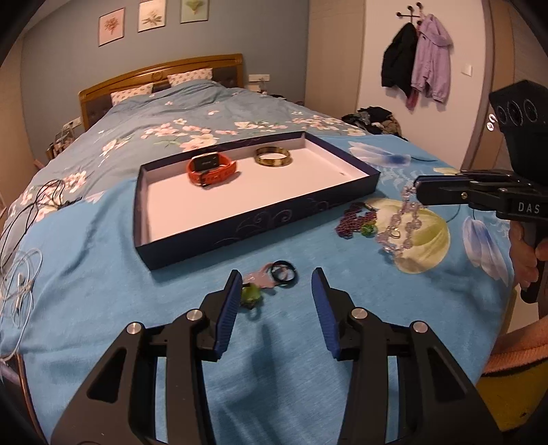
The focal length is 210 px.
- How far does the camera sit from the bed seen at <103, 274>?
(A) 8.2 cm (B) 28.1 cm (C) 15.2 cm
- C
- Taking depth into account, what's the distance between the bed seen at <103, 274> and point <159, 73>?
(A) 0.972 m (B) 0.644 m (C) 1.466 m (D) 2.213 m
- D
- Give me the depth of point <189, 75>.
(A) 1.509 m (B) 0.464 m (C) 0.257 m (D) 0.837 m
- A
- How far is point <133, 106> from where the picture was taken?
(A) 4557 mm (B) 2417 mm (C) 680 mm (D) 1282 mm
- D
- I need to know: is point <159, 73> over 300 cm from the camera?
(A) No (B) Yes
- A
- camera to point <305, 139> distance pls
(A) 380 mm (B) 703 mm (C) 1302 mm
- A
